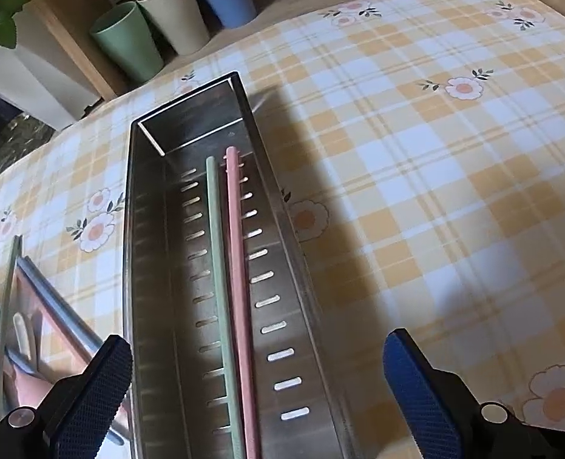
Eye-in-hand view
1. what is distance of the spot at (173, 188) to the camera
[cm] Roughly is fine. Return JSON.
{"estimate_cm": 28}
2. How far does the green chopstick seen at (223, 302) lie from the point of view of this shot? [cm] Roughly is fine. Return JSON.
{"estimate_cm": 20}
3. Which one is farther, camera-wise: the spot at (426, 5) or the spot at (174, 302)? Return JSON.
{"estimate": "spot at (426, 5)"}
